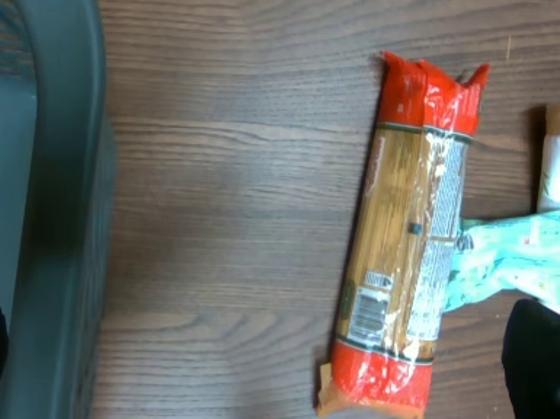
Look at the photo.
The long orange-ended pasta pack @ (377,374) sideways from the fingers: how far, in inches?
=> Right 4.1 in
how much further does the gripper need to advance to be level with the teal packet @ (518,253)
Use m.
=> 0.244 m
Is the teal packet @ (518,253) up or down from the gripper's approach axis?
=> Down
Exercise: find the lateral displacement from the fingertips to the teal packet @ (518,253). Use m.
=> Right 0.224 m
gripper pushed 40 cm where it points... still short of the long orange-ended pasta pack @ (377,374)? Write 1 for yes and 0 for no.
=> 0
